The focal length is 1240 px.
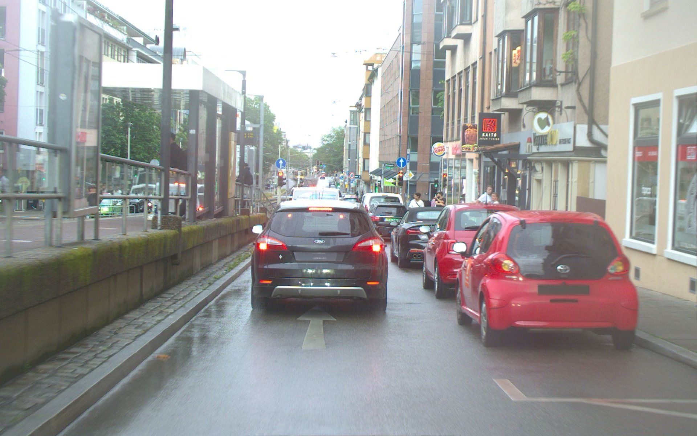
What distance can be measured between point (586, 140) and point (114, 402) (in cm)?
1918

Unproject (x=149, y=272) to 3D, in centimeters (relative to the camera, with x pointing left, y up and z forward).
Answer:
(239, -71, 1507)

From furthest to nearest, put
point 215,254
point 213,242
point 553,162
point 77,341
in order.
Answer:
point 553,162 > point 215,254 > point 213,242 > point 77,341

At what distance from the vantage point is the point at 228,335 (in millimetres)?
13844

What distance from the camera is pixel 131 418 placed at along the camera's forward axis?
8.68m

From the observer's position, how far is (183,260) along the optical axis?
18185mm

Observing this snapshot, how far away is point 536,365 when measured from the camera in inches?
495

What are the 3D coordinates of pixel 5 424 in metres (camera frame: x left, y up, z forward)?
(2.07, -1.27, 7.56)

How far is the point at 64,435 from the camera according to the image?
780 centimetres

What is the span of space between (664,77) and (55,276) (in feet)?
45.2

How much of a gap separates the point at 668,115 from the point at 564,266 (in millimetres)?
8719

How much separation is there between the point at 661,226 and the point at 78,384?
15.9 m

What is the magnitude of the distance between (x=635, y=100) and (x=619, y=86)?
4.26 m

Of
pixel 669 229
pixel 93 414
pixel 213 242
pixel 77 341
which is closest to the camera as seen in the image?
pixel 93 414

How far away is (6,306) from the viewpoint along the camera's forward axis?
8187 millimetres

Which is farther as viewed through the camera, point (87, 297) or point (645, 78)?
point (645, 78)

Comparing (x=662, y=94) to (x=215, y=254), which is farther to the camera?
(x=215, y=254)

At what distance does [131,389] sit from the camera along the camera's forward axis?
10.0 m

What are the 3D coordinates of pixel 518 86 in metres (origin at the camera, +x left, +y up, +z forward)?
(-4.81, 3.51, 34.61)

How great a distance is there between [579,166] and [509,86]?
8.47 metres

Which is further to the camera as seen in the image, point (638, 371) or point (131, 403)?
point (638, 371)

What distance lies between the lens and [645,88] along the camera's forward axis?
22086mm

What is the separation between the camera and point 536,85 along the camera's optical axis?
31.5 metres
